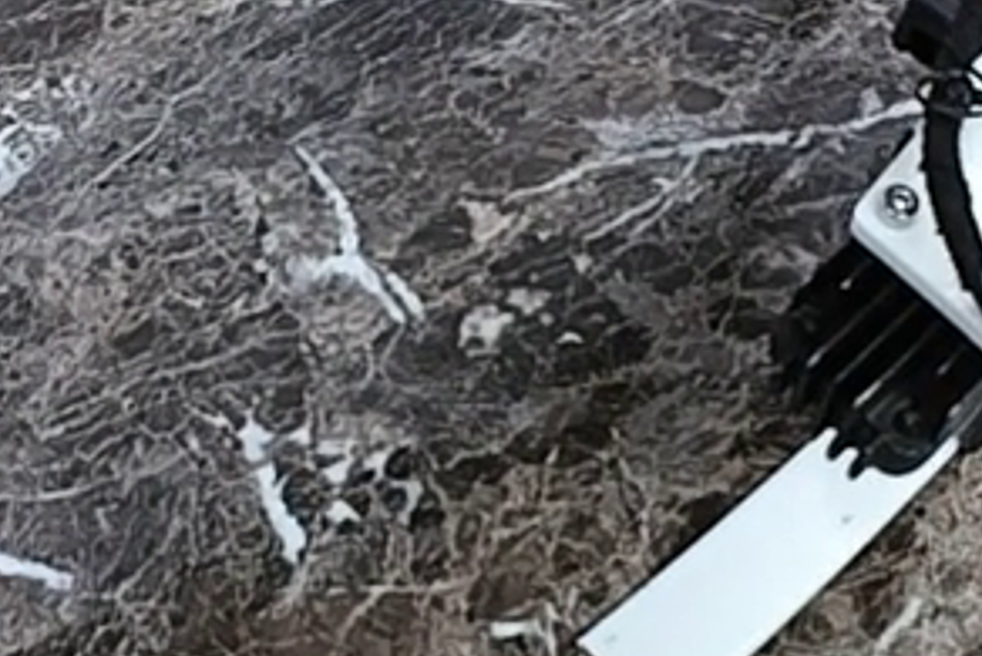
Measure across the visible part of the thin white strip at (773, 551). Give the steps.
Physical size: about 2.8 cm
Opposite edges: (736, 509), (813, 598)
Size in the image = sqrt((813 - 736)^2 + (598 - 509)^2) = 118 px
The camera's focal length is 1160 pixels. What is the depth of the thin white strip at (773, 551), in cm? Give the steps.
Depth = focal length * physical size / size in the image = 1160 * 2.8 / 118 = 27.5 cm
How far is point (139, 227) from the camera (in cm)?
31.4
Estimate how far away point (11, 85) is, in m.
0.346
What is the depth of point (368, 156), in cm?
33.6
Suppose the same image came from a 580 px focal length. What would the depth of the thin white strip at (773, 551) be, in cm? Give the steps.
Depth = focal length * physical size / size in the image = 580 * 2.8 / 118 = 13.8 cm
